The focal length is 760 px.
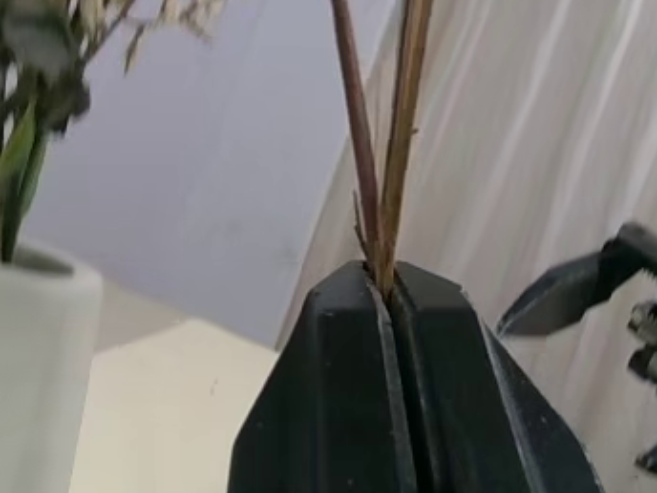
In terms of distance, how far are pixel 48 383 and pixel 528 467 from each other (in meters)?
0.146

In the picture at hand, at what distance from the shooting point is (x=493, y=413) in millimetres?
67

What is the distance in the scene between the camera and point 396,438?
6.3 cm

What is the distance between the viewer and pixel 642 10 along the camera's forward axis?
151.7cm

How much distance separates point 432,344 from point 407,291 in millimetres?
10

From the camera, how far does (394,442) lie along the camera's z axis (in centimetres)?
6.3

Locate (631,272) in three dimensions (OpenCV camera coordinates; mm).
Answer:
(126, 11, 319)

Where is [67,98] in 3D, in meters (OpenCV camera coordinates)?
(-0.059, -0.033, 0.167)

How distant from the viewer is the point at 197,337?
713 millimetres

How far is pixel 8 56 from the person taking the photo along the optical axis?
156 millimetres

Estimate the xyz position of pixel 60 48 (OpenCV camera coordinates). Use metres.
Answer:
(-0.058, -0.043, 0.161)

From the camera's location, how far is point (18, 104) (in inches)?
6.34

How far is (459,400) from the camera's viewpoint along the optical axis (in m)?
0.068

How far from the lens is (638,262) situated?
31.4cm
